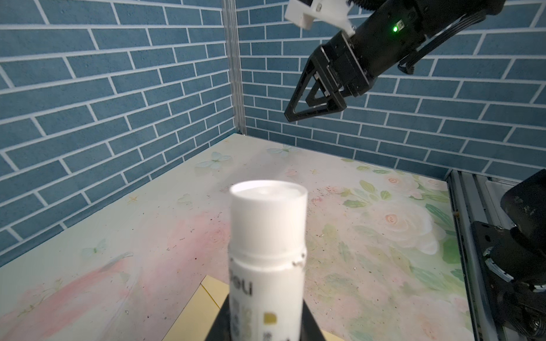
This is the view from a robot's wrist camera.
Distance from camera: which is greater, the spot at pixel 142,26 or the spot at pixel 203,55?
the spot at pixel 203,55

What's the z-distance of the spot at pixel 280,66 from the camera (millimetres)?
687 mm

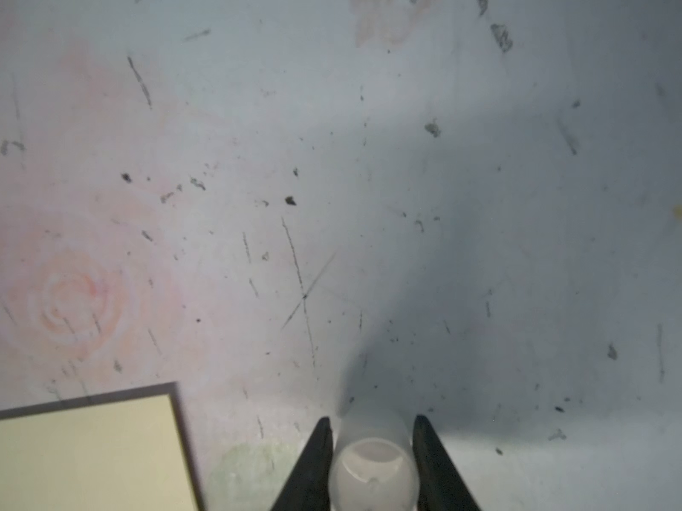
What's the z-distance of the spot at pixel 371,115 from the camera (millimetres)?
95 mm

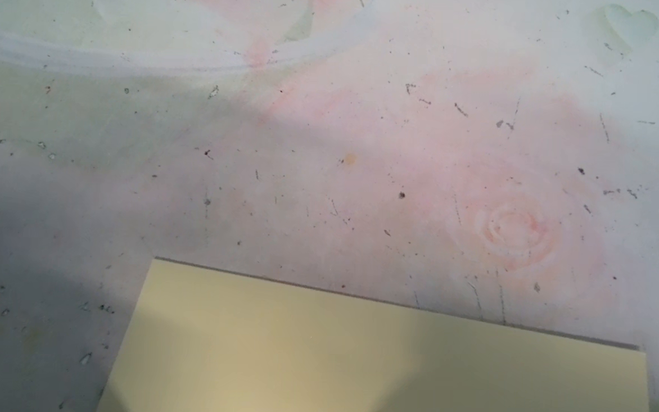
What's the z-distance of the spot at pixel 433,136 from the camera (millimetres)?
200 mm

